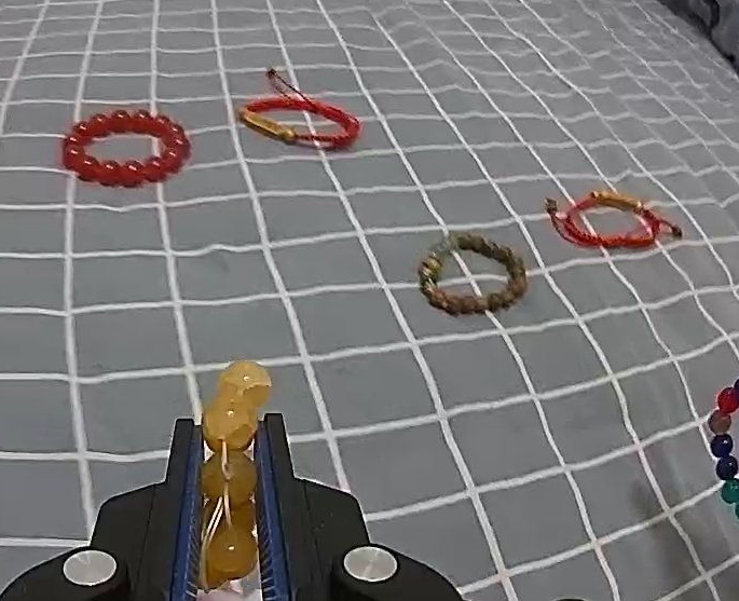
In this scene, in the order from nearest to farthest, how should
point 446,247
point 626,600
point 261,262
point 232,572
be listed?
point 232,572 < point 626,600 < point 261,262 < point 446,247

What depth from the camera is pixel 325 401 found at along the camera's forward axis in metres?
0.275

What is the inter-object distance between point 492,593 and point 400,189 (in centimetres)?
23.2

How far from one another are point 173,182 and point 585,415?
0.249 m

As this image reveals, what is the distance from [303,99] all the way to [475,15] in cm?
28.1

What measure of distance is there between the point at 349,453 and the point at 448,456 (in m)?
0.042

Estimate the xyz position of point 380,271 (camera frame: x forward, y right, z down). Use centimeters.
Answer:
(33.1, 0.6, -1.4)

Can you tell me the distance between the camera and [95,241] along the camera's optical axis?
0.310 meters

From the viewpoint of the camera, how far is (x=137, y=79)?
0.424m

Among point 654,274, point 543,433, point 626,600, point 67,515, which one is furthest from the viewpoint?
point 654,274

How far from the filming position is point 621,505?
0.906 feet

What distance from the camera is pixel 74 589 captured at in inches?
2.56

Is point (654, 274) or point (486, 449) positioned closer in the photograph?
point (486, 449)

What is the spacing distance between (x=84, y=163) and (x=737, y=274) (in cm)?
42.2

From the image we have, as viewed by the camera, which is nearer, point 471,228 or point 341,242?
point 341,242

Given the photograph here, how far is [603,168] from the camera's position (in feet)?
1.478

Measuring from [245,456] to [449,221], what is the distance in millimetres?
275

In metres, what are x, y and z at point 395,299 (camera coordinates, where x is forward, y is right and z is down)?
(0.321, 0.013, -0.001)

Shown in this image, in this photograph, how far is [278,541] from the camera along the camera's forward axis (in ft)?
0.273

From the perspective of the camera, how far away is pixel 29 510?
21.6 cm

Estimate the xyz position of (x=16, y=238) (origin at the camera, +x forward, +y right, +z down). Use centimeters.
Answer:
(29.8, -17.5, -3.1)

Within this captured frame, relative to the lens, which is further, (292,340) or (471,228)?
(471,228)

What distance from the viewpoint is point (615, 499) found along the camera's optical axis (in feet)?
0.909
